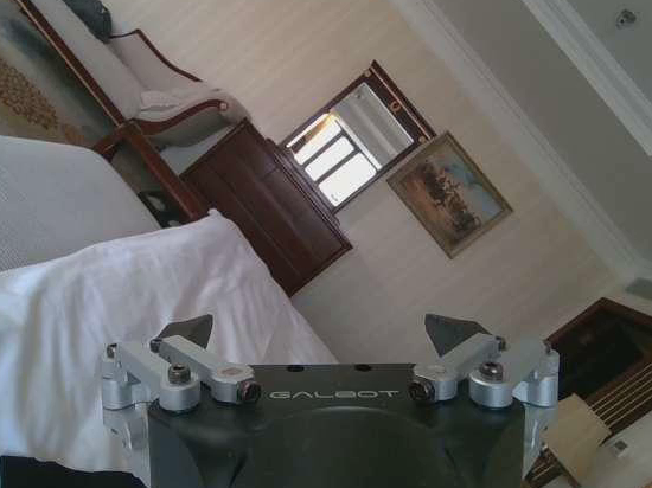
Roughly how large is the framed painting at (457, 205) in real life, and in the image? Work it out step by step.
Physical span ≈ 81.2 cm
Opposite edges: (416, 154), (481, 234)
Span in the image = √((481 - 416)² + (234 - 154)²) = 103 px
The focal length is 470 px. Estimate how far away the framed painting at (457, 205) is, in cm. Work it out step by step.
Depth = focal length · physical span / span in the image = 470 · 81.2 / 103 = 370.5 cm
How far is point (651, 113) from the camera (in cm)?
253.1
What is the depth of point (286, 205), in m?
3.274
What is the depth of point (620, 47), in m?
2.401
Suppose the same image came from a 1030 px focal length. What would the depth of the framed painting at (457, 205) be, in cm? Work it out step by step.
Depth = focal length · physical span / span in the image = 1030 · 81.2 / 103 = 812.0 cm
